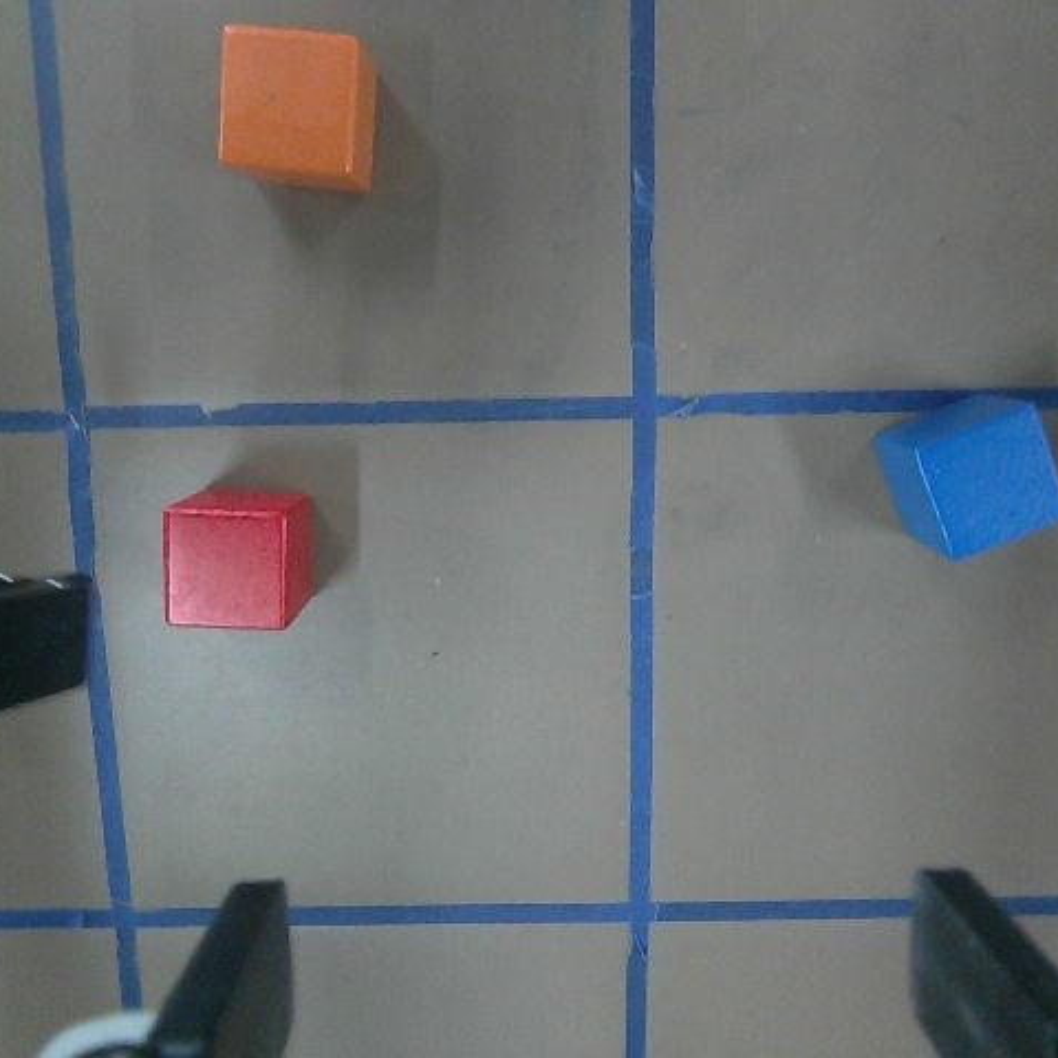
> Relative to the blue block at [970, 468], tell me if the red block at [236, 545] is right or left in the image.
left
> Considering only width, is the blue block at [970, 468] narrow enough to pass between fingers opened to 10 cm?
yes
